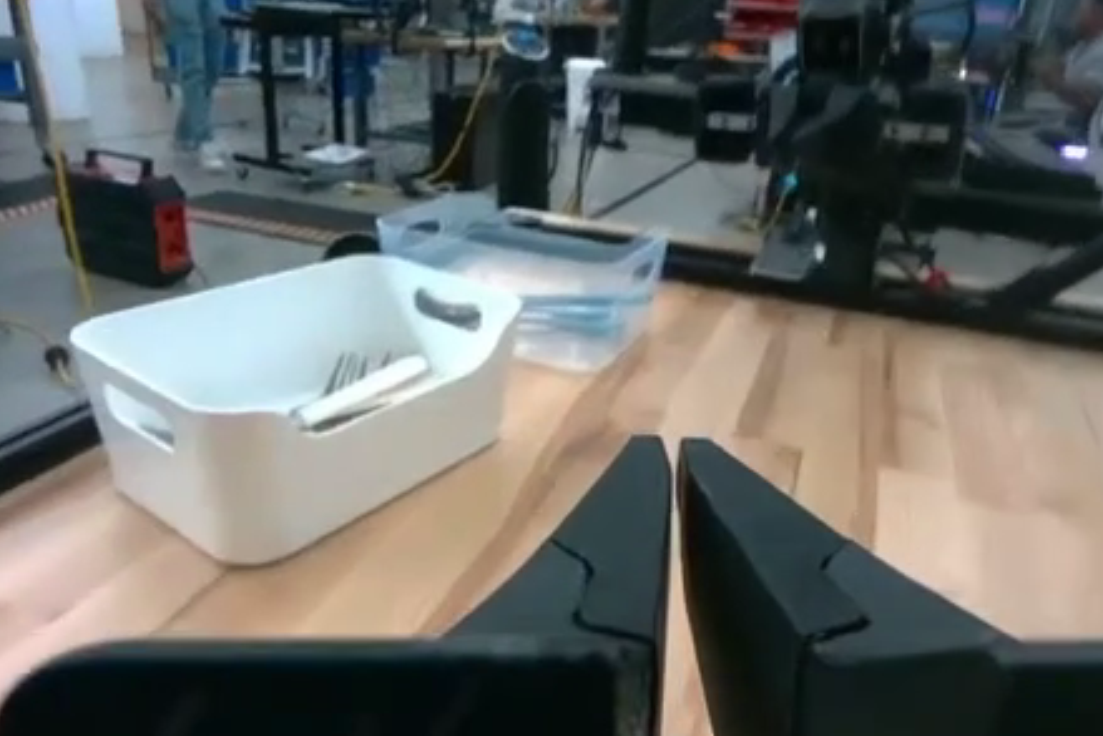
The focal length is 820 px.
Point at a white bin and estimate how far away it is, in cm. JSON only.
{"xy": [209, 360], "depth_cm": 44.1}
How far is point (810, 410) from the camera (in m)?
0.540
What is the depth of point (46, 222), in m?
3.463
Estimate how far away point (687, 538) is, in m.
0.093
